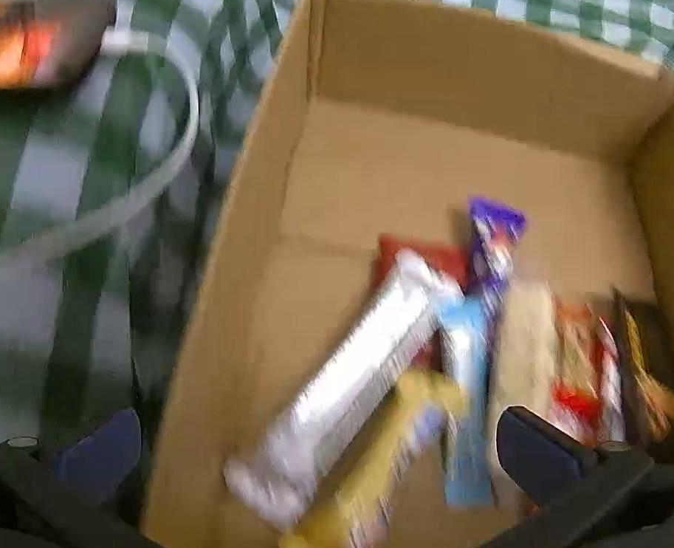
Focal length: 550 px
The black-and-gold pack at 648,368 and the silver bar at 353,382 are 174 millimeters apart.
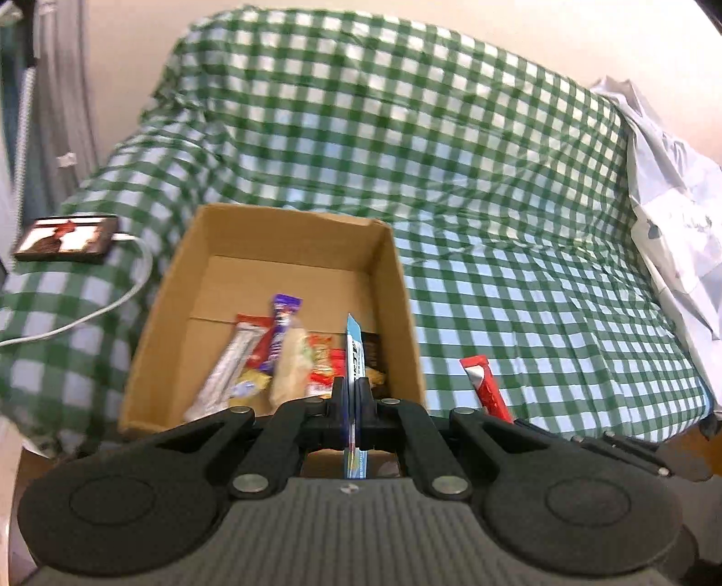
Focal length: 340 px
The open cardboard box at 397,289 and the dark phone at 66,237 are 420 millimeters apart.
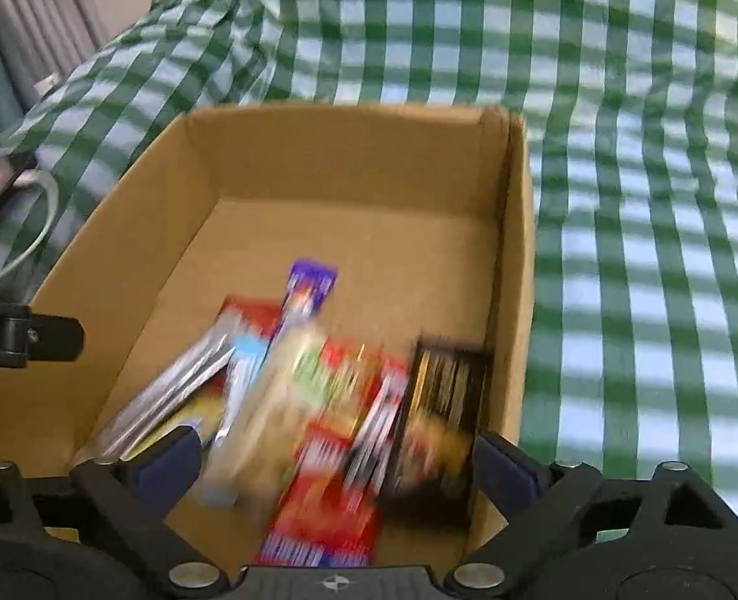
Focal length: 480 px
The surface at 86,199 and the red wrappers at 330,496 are 302 millimeters apart.
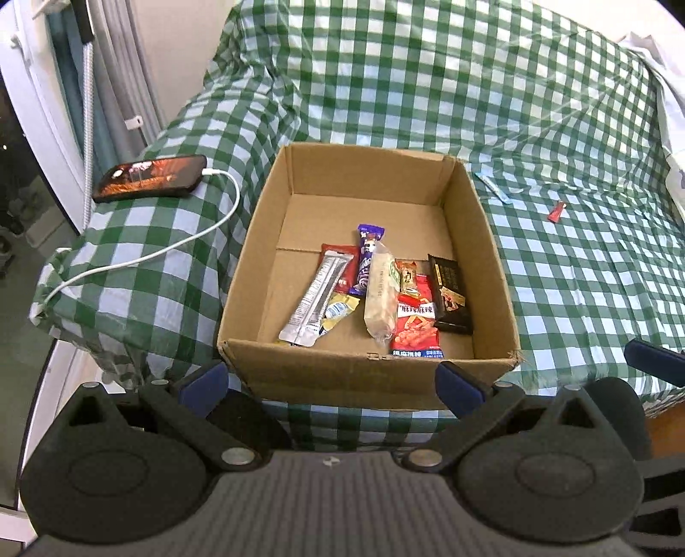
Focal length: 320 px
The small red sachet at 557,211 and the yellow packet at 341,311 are 530 millimeters apart.
